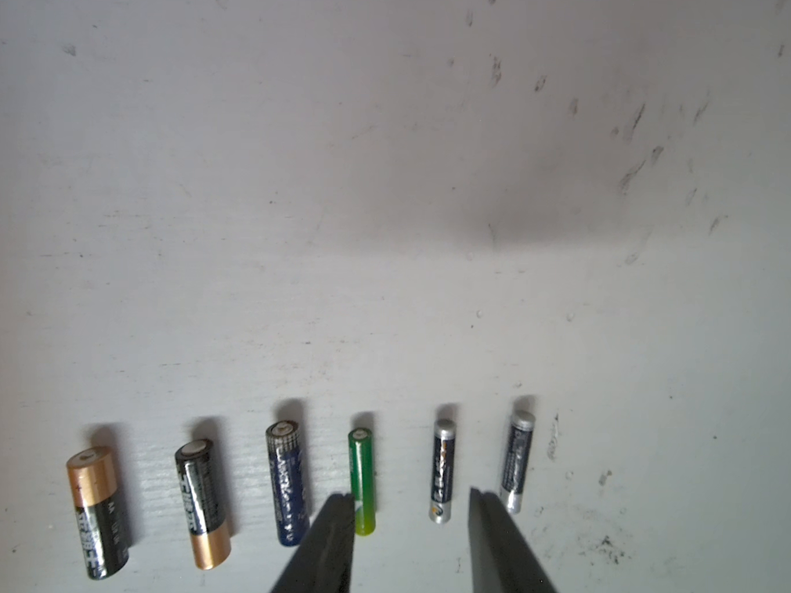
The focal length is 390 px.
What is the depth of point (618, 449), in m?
0.183
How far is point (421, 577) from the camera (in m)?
0.186
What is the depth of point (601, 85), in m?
0.152
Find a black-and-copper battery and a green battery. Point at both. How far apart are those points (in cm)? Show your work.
Black-and-copper battery: at (91, 471), depth ≈ 15.0 cm
Green battery: at (363, 480), depth ≈ 16.4 cm
Difference in the image plane ≈ 10.3 cm
Depth difference = 16.4 − 15.0 = 1.4 cm
Straight-line distance = √(difference in the image plane² + depth difference²) = √(10.3² + 1.4²) = 10.4 cm
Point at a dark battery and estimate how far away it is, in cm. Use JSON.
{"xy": [285, 459], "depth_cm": 15.5}
